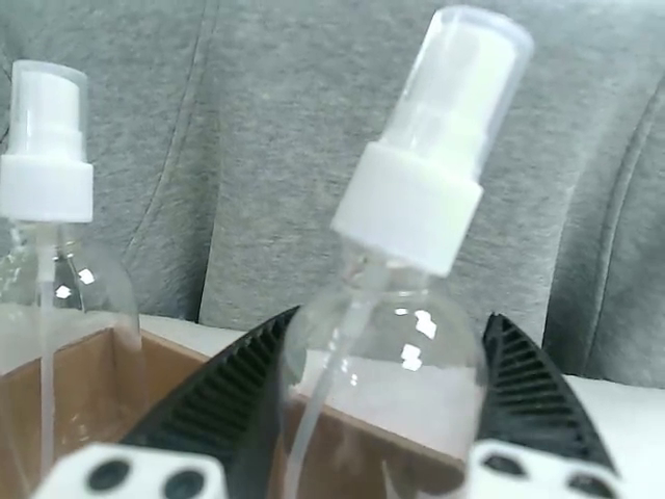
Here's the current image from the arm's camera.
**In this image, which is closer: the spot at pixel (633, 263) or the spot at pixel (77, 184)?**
The spot at pixel (77, 184)

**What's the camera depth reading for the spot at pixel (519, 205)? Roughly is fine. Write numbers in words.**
Two hundred eighteen millimetres

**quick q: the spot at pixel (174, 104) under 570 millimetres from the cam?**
Yep

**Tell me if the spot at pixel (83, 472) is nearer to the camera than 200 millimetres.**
Yep

